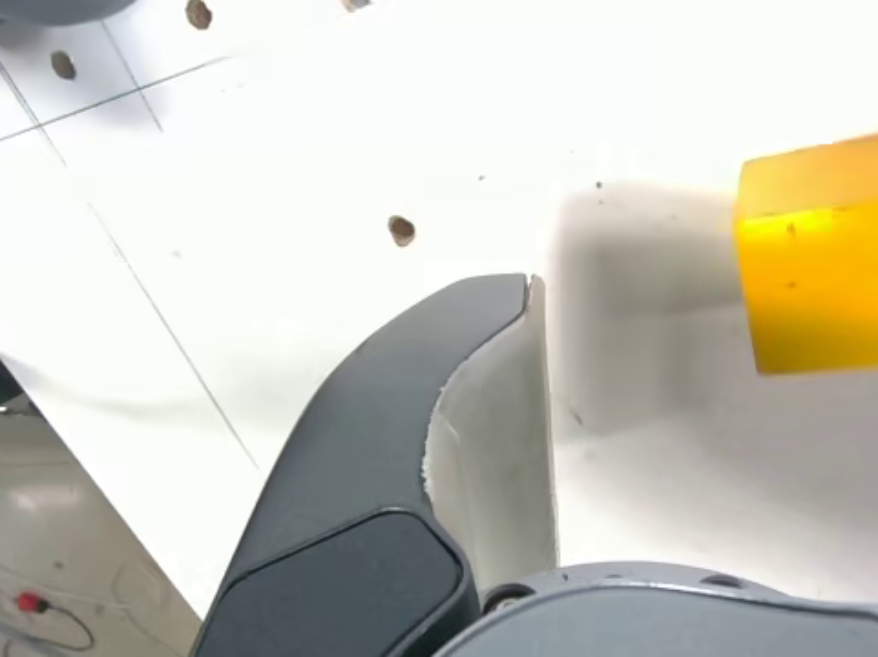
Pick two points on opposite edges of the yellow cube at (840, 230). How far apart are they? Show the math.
Physical size: about 5.4 cm
Edges: (831, 145), (856, 370)
Apparent size = sqrt((856 - 831)^2 + (370 - 145)^2) = 226 px
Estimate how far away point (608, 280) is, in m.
0.214
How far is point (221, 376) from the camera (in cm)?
28.6
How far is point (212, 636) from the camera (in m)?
0.066
